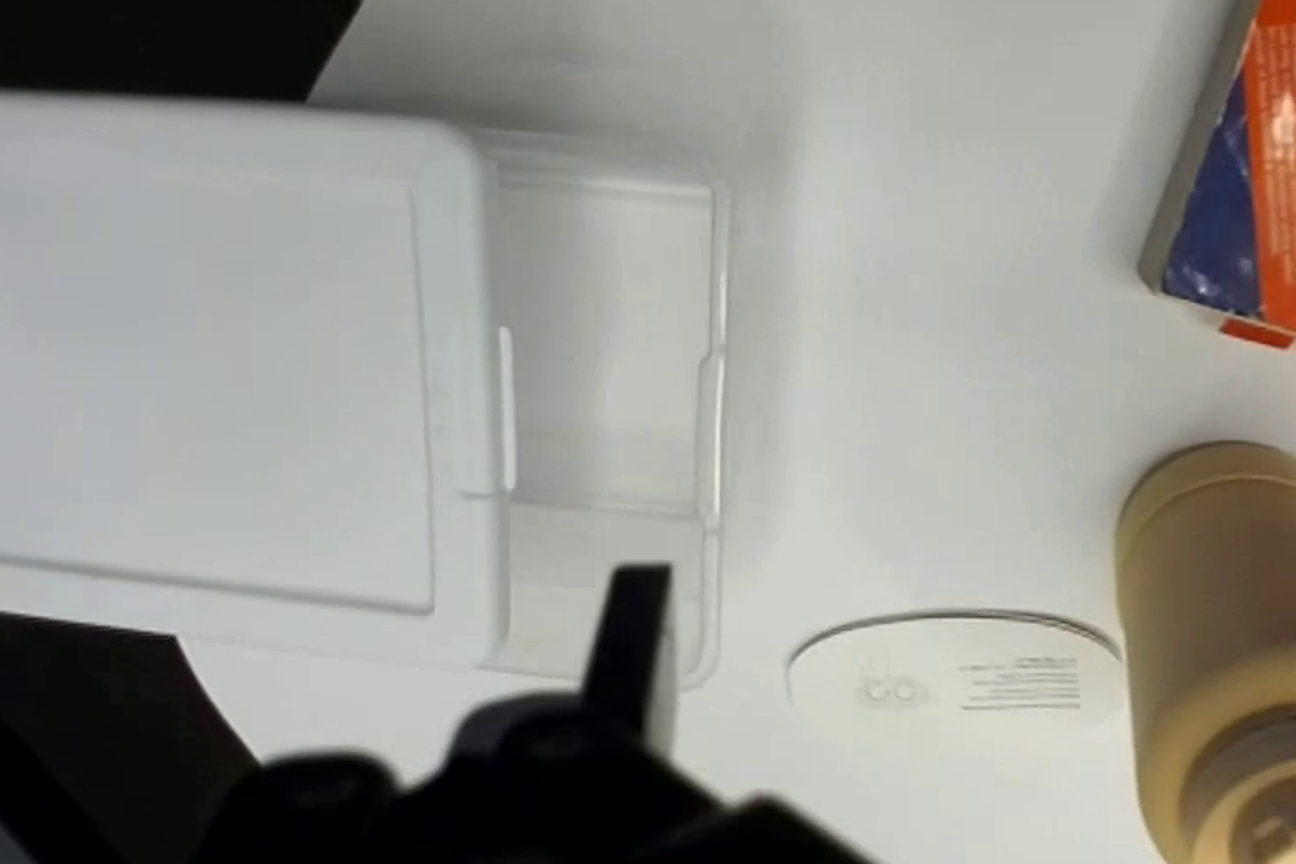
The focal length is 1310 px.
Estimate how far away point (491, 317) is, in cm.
44.8
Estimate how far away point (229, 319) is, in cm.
46.6
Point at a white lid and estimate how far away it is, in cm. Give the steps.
Position in the image: (120, 373)
Endpoints: (78, 620), (103, 99)
Size in the image = sqrt((103 - 78)^2 + (620 - 99)^2) = 522 px
Actual size ≈ 19.9 cm
Distance from the camera = focal length * actual size / size in the image = 1310 * 19.9 / 522 = 49.9 cm
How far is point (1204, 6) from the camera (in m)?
0.500
